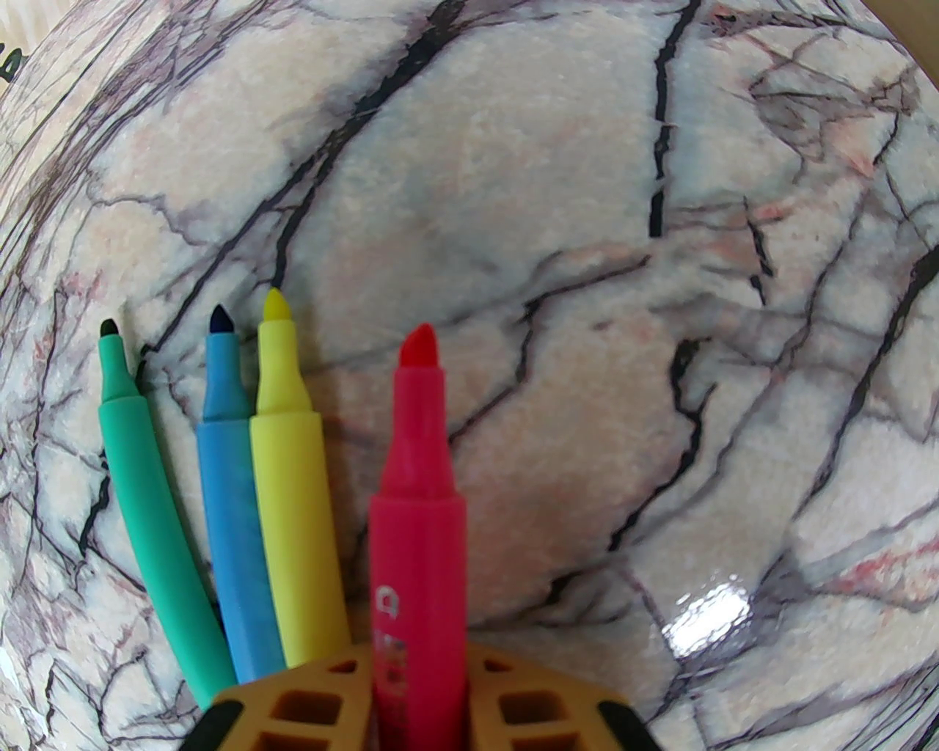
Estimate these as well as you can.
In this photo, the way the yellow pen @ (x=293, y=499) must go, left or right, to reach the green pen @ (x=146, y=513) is left.
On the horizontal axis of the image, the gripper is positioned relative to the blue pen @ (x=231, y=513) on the right.
